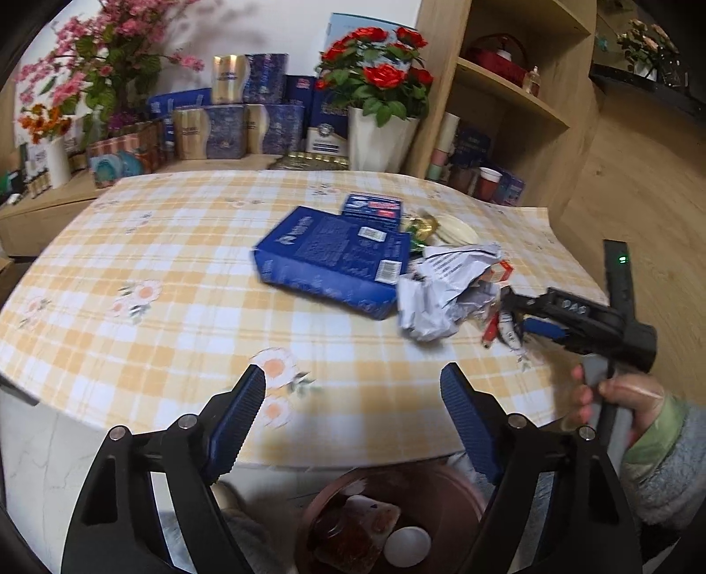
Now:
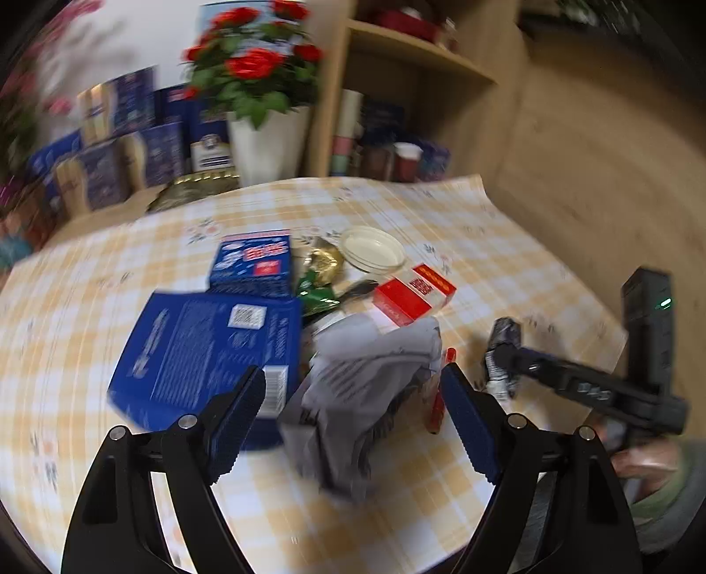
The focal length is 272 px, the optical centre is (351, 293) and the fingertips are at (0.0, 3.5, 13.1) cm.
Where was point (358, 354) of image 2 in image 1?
[454, 249]
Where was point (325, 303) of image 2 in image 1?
[421, 247]
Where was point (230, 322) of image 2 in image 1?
[360, 234]
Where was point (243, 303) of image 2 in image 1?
[369, 227]
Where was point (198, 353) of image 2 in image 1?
[337, 243]
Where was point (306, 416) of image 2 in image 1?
[418, 276]
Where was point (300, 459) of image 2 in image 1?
[407, 299]
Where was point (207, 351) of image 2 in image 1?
[343, 243]
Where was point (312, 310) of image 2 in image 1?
[412, 249]
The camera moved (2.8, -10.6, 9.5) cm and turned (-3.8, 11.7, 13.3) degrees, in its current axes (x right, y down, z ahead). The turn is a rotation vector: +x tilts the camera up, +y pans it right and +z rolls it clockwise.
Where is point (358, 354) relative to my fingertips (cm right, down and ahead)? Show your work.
Same point in image 1: (454, 249)
Lens distortion: small
Corrected for the turn = (454, 249) rotated by (3.8, -11.7, -13.3) degrees = (382, 217)
Shift in y = 217 - 354 = -137 px
Pixels from centre = 217 - 293 = -76 px
Depth = (focal length * move down - pixels from centre * move ahead) / shift = (272 * (-10.6) - (-76) * 9.5) / (-137) = (-2883.2 - (-722)) / (-137) = -2161.2 / (-137) = 15.8 cm
Right of the camera = (x - centre x) * depth / focal length = (358 - 351) * 15.8 / 272 = 0.4 cm
Down from the camera = (y - centre y) * depth / focal length = (354 - 293) * 15.8 / 272 = 3.5 cm
From the fingertips = (right, down, depth) - fingertips = (0.4, 3.5, 15.8) - (0.0, 3.5, 13.1) = (0.4, 0.0, 2.7) cm
Is that point where the fingertips would close? no
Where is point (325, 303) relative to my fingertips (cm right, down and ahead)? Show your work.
Same point in image 1: (421, 247)
Lens distortion: small
Corrected for the turn = (421, 247) rotated by (3.8, -11.7, -13.3) degrees = (351, 221)
Shift in y = 221 - 303 = -82 px
Pixels from centre = 221 - 293 = -72 px
Depth = (focal length * move down - pixels from centre * move ahead) / shift = (272 * (-10.6) - (-72) * 9.5) / (-82) = (-2883.2 - (-684)) / (-82) = -2199.2 / (-82) = 26.8 cm
Right of the camera = (x - centre x) * depth / focal length = (325 - 351) * 26.8 / 272 = -2.6 cm
Down from the camera = (y - centre y) * depth / focal length = (303 - 293) * 26.8 / 272 = 1.0 cm
From the fingertips = (right, down, depth) - fingertips = (-2.6, 1.0, 26.8) - (0.0, 3.5, 13.1) = (-2.6, -2.5, 13.7) cm
Is that point where the fingertips would close? no
